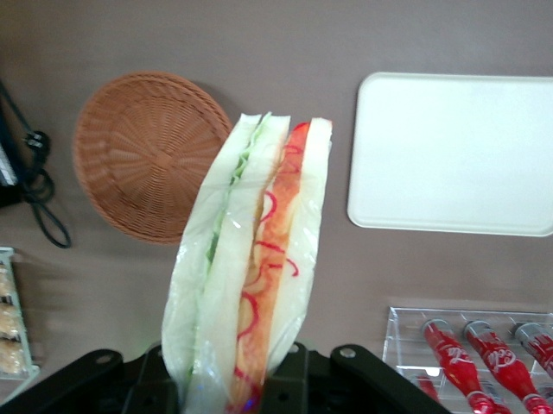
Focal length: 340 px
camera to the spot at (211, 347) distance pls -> 0.102m
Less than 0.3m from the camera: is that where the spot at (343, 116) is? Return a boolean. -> false
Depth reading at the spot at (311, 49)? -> 0.547m
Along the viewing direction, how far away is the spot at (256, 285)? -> 0.110m
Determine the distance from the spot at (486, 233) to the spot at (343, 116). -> 0.340m
